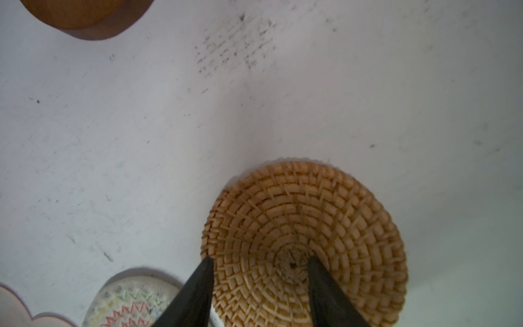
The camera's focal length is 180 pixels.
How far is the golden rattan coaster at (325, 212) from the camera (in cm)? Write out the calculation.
Physical size ≈ 10.5 cm
Edges: (201, 243), (403, 243)
Size in pixels = 403 - 201 = 202 px
Distance from the camera = focal length * physical size / size in pixels = 180 * 10.5 / 202 = 9.4 cm
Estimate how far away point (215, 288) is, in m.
0.104
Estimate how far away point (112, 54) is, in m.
0.114
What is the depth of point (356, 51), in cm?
8.9
